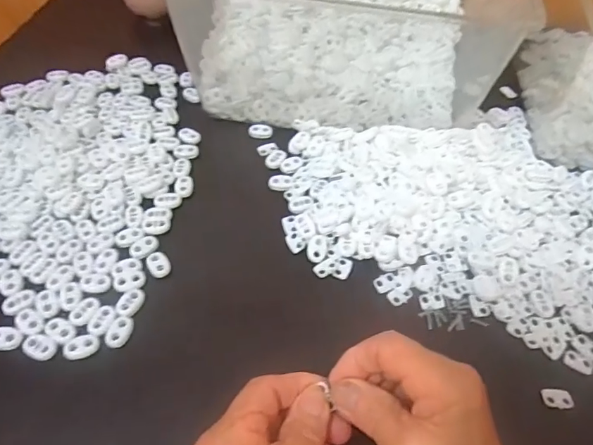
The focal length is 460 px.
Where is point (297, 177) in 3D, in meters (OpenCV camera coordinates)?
(0.001, -0.041, 0.413)

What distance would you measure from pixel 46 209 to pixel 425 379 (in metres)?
0.32

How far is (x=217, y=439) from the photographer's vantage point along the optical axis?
21.5 centimetres

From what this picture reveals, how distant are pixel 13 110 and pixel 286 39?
28.5 cm

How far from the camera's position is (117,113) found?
0.46 m

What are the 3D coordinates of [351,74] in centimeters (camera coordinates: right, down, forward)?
(5.7, -15.5, 47.8)

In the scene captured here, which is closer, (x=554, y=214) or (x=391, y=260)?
(x=391, y=260)

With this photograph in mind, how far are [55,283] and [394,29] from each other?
0.42 meters

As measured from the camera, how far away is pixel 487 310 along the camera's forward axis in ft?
1.12

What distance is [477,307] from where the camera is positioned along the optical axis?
344 mm

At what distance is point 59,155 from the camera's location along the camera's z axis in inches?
15.80

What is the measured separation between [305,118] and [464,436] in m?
0.32

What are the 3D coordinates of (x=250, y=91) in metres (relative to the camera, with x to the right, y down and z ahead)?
(-0.045, -0.127, 0.444)

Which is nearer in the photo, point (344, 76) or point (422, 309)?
point (422, 309)

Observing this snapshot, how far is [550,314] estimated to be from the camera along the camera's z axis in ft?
1.12

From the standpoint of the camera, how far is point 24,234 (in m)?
0.36

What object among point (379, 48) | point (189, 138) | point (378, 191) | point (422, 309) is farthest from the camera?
point (379, 48)

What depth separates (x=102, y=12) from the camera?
61.8 cm

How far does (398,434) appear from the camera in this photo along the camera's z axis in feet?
0.71

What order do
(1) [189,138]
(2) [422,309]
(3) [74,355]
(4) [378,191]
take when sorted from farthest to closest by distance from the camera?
(1) [189,138] > (4) [378,191] > (2) [422,309] > (3) [74,355]

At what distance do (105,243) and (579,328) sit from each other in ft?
1.20

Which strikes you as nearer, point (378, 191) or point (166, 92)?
point (378, 191)

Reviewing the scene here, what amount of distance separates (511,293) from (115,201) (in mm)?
328
